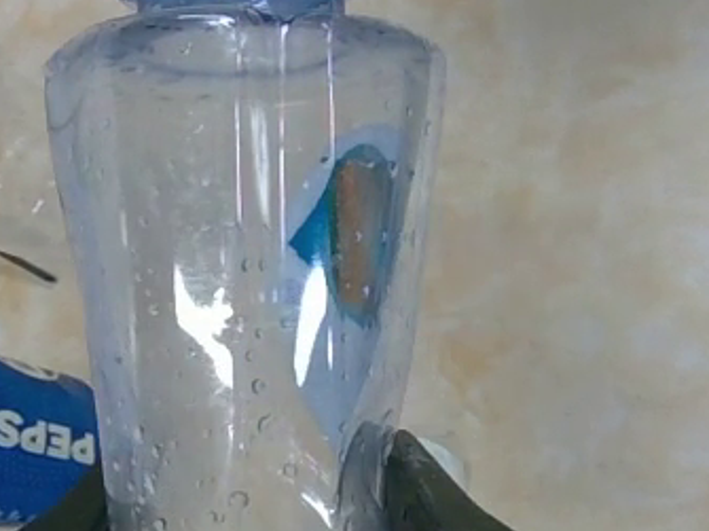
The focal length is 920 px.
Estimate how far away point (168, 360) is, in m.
0.11
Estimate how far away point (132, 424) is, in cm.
10.8
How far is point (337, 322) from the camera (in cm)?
10.7
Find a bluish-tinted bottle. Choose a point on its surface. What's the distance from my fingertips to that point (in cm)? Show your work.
Where the fingertips would meet: at (266, 455), depth ≈ 14.9 cm
Bluish-tinted bottle: at (244, 358), depth ≈ 10.5 cm
Ahead = object depth − fingertip depth = 10.5 − 14.9 = -4.4 cm
Right of the fingertips ≈ -0.3 cm
Down from the fingertips ≈ -1.7 cm
Distance = √(ahead² + right² + down²) = √((-4.4)² + (-0.3)² + (-1.7)²) = 4.7 cm
